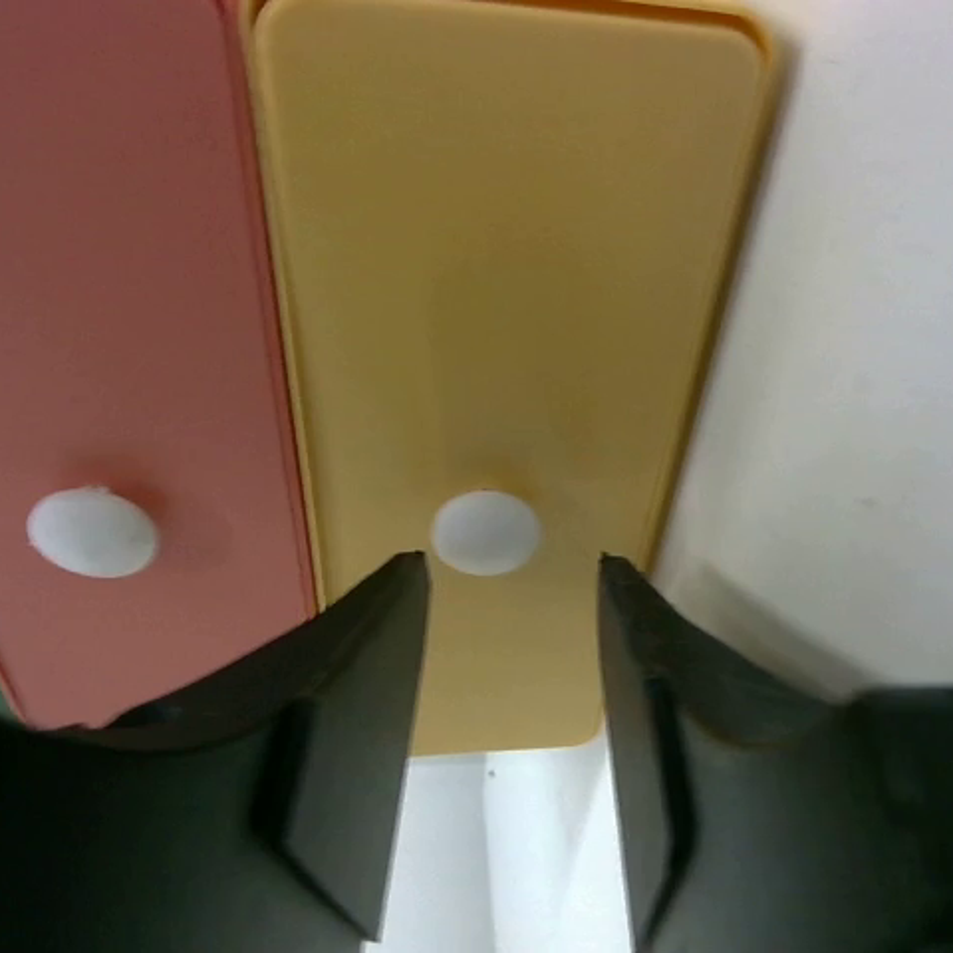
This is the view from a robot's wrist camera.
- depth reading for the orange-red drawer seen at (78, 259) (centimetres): 11.2
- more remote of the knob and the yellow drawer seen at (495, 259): knob
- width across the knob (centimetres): 2.2
